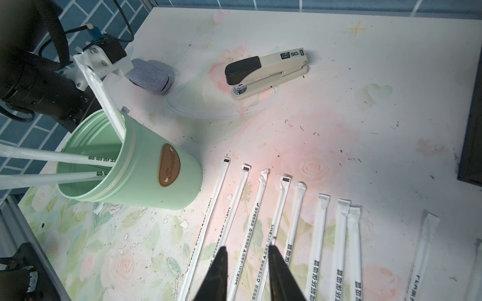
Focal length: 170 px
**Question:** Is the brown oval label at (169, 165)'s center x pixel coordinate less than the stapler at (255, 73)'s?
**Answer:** yes

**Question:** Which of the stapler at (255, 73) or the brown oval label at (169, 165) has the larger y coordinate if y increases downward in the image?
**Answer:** the brown oval label

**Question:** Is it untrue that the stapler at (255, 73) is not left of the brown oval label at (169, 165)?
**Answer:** no

